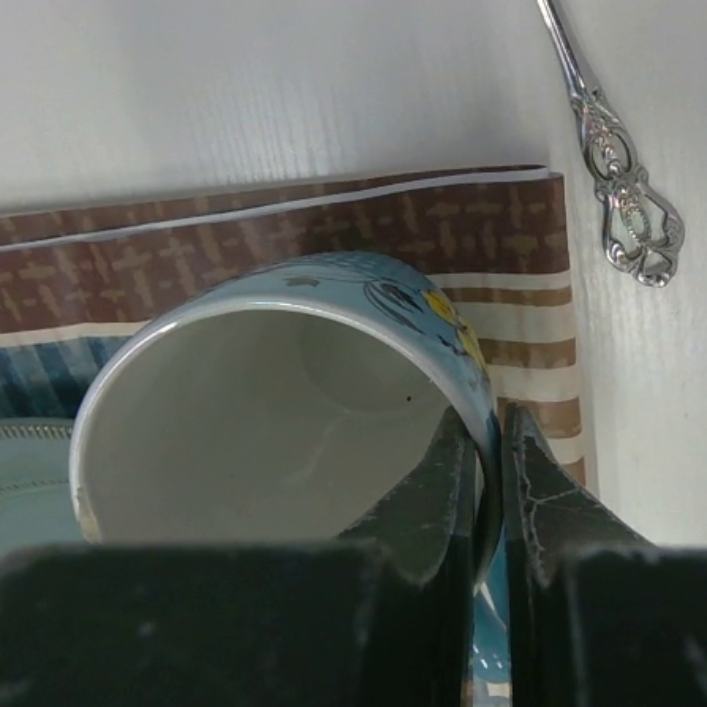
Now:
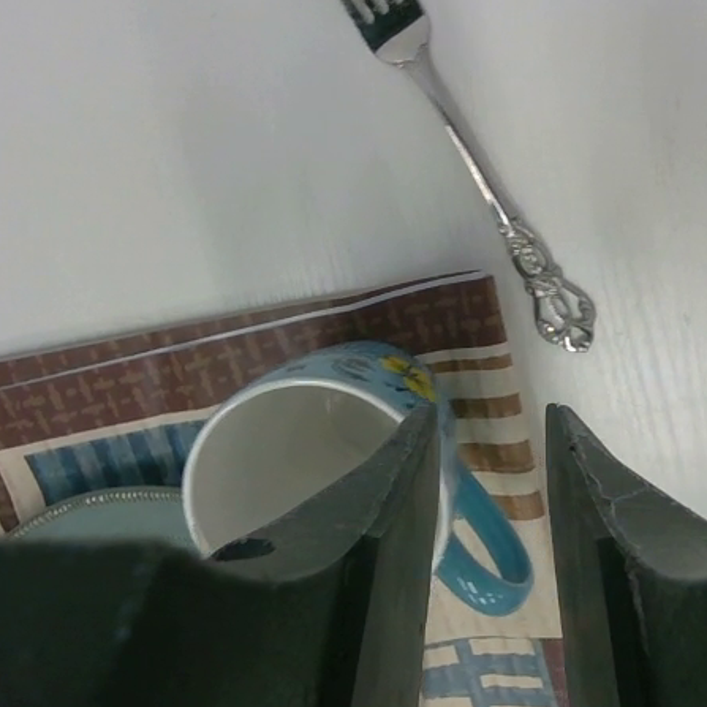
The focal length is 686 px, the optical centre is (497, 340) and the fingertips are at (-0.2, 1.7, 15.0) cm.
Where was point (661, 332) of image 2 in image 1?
out of view
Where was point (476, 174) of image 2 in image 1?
[551, 21]
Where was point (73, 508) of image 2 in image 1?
out of view
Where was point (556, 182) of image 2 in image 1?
[660, 43]
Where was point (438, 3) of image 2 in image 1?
out of view
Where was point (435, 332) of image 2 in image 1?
[465, 247]
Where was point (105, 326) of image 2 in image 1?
out of view
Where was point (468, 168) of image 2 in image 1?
[540, 10]
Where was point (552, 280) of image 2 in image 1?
[634, 187]
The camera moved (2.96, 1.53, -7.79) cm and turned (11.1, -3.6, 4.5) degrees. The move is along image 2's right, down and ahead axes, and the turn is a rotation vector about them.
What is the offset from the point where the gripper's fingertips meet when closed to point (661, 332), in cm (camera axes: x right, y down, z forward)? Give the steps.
Match in image 1: out of view, so can't triangulate
Estimated depth ~ 29.5 cm
Right of the camera = (x - centre x) * depth / focal length = (661 - 497) * 29.5 / 686 = 7.1 cm
Down from the camera = (y - centre y) * depth / focal length = (332 - 340) * 29.5 / 686 = -0.3 cm
Offset = (right, down, depth) - fingertips = (7.1, -0.3, 29.5) - (-0.2, 1.7, 15.0) = (7.3, -2.0, 14.5) cm
Between the fingers? no
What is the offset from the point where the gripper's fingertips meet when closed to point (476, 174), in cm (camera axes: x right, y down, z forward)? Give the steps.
Match in image 1: (551, 21)
Lens distortion: small
Without the rotation = (551, 21) rotated by (-11.1, 3.6, -4.5) degrees = (571, 165)
Disparity in x = 571 - 476 = 95 px
Pixels from centre = 571 - 497 = 74 px
Depth = (focal length * move right - pixels from centre * move ahead) / disparity = (686 * 2.96 - 74 * (-7.79)) / 95 = (2030.56 - (-576.46)) / 95 = 2607.02 / 95 = 27.4 cm
Right of the camera = (x - centre x) * depth / focal length = (476 - 497) * 27.4 / 686 = -0.8 cm
Down from the camera = (y - centre y) * depth / focal length = (174 - 340) * 27.4 / 686 = -6.6 cm
Offset = (right, down, depth) - fingertips = (-0.8, -6.6, 27.4) - (-0.2, 1.7, 15.0) = (-0.6, -8.3, 12.4) cm
Between the fingers? no
